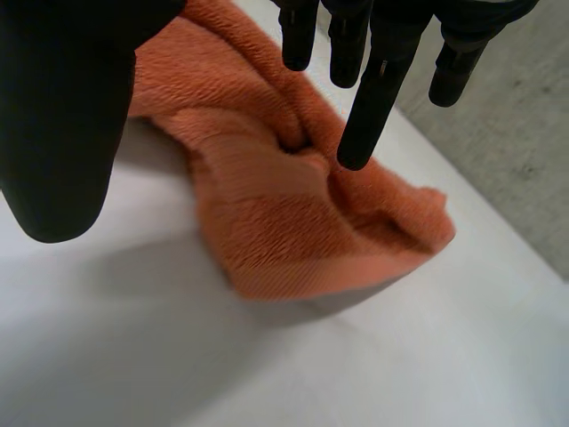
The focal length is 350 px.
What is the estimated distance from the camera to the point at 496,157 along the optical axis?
1.864ft

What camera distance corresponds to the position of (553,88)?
510 mm

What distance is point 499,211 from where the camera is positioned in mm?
572

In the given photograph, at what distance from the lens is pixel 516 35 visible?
53.1 centimetres

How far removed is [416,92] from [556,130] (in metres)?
0.225

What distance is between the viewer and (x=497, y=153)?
1.858 feet

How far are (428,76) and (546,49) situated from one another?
16.9cm

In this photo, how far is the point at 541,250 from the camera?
21.36 inches

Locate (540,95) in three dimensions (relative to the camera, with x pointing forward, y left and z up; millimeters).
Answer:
(520, -389, 172)

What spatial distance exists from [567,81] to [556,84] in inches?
0.51

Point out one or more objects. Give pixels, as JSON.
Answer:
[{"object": "towel", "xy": [284, 223]}]

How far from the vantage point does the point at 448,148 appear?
614mm

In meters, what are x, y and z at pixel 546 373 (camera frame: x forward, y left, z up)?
(0.286, -0.218, -0.134)

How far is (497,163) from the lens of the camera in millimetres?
568

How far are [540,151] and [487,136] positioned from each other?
0.078m
